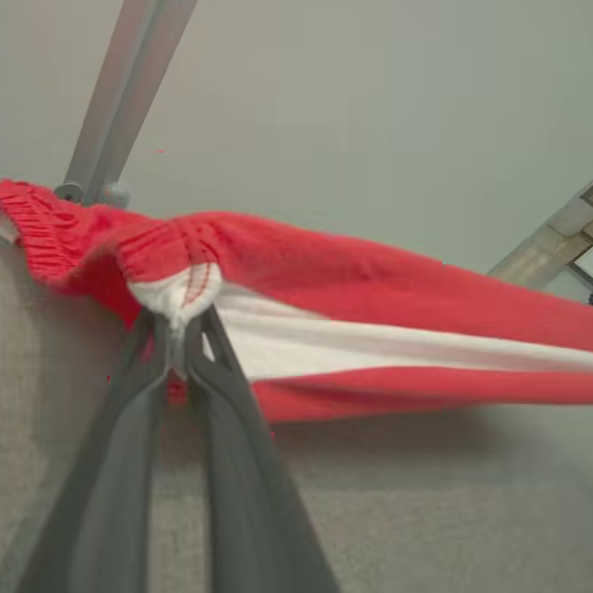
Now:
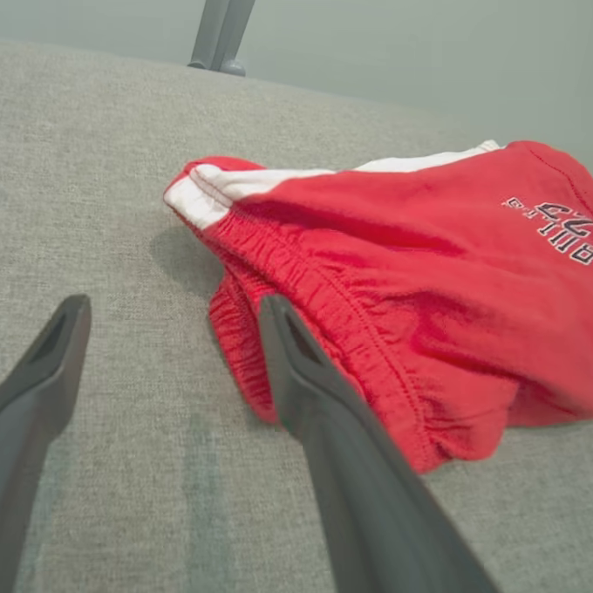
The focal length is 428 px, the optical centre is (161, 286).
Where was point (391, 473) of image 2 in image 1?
on the gripper
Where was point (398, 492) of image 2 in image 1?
on the gripper
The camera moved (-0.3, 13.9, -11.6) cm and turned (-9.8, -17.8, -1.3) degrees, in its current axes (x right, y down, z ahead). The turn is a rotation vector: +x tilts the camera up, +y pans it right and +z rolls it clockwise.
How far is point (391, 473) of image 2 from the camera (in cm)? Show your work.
Match in image 1: it moves with the camera, so can't triangulate
Estimated depth ≈ 6.5 cm
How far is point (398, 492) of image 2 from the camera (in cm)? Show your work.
Match in image 1: it moves with the camera, so can't triangulate
Estimated depth ≈ 6.3 cm
